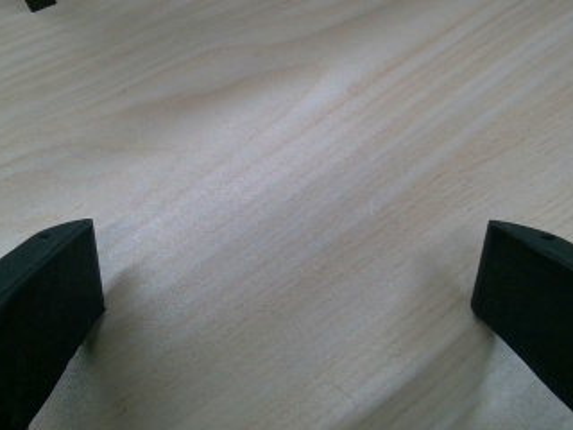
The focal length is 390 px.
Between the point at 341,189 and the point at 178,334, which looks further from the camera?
the point at 341,189

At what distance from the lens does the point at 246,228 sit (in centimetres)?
10.9

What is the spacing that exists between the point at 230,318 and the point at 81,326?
3.6cm

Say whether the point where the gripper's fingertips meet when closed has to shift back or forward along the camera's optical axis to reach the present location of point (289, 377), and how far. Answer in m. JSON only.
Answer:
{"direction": "back", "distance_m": 0.021}

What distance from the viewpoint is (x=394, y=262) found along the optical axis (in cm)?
10.7

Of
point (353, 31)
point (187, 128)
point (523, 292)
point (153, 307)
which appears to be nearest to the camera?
point (523, 292)

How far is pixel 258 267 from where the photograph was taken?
10.4 cm

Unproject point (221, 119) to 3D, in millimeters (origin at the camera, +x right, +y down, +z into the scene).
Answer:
(-21, -31, 125)

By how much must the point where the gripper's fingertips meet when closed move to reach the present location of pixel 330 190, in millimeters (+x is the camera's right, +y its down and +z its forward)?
(13, -15, 2)

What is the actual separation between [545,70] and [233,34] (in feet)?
0.360

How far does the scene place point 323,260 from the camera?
0.106m

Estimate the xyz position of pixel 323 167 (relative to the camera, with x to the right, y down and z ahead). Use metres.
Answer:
(0.011, -0.014, 0.119)

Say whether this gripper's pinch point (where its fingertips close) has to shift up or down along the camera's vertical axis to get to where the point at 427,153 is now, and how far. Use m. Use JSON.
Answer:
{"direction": "up", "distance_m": 0.027}

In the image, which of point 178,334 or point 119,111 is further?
point 119,111

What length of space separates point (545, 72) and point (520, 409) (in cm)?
11.1

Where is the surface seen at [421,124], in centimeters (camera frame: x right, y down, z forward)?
(4.3, -2.9, 12.8)

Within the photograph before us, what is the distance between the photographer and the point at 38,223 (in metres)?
0.105

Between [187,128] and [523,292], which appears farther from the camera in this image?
[187,128]

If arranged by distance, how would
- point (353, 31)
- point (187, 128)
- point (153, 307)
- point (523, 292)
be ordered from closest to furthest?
point (523, 292) → point (153, 307) → point (187, 128) → point (353, 31)

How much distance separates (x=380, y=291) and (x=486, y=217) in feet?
0.128

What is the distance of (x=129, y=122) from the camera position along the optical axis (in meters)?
0.122

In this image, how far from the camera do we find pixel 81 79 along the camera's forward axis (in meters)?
0.128

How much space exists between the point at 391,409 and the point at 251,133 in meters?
0.085

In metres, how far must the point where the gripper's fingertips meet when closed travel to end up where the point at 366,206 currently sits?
0.025

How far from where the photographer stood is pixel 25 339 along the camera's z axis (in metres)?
0.057

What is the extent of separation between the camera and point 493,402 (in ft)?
0.307

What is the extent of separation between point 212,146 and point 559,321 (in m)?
0.094
